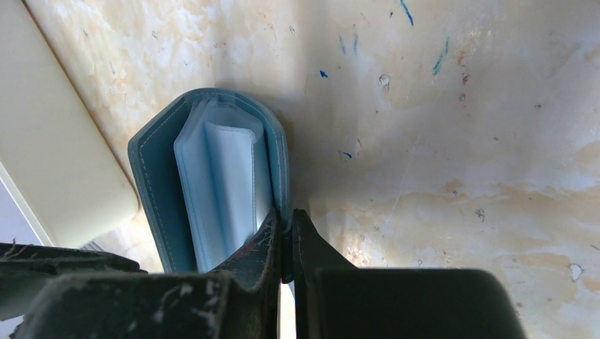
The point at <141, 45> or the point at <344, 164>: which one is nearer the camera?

The point at <344, 164>

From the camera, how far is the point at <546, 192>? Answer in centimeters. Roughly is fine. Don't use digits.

Nine centimetres

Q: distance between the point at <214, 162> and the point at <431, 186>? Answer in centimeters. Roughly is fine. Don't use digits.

Nine centimetres

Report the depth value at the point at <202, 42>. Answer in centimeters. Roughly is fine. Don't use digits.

Sixteen centimetres

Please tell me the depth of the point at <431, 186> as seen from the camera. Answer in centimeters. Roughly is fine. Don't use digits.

Eleven centimetres

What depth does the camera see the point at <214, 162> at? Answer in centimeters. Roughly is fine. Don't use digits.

Fourteen centimetres

